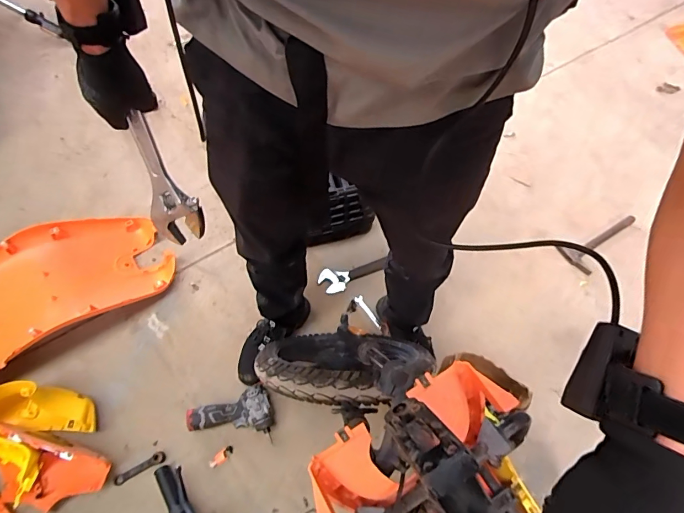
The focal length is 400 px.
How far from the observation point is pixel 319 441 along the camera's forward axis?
101.3 centimetres

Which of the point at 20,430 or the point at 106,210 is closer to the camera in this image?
the point at 20,430

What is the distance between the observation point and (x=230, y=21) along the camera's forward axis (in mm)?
347

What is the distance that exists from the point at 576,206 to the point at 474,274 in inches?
15.80

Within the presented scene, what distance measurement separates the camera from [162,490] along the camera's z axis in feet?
3.007

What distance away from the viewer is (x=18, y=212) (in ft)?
3.968

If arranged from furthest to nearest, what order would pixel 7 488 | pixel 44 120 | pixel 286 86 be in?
pixel 44 120
pixel 7 488
pixel 286 86

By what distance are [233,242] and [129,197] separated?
37.0cm

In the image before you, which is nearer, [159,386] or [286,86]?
[286,86]

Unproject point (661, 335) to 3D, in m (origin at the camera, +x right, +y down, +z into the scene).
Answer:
(0.182, 0.045, 0.248)

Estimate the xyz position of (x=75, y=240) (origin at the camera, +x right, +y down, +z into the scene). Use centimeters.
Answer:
(-77.6, -4.8, 111.0)

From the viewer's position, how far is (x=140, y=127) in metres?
0.555

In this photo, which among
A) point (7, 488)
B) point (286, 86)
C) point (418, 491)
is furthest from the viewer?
point (7, 488)

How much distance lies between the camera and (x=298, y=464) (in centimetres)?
98.5

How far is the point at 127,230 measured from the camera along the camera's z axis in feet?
3.819

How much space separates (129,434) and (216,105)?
90.0 cm

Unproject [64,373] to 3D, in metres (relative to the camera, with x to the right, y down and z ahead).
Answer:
(-0.734, 0.307, 1.004)

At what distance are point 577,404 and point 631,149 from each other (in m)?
1.490

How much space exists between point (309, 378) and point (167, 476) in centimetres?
51.4

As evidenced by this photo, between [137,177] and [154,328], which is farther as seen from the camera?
[137,177]

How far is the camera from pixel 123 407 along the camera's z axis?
0.991 metres

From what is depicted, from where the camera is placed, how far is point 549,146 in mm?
1515

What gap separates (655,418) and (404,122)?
0.283m
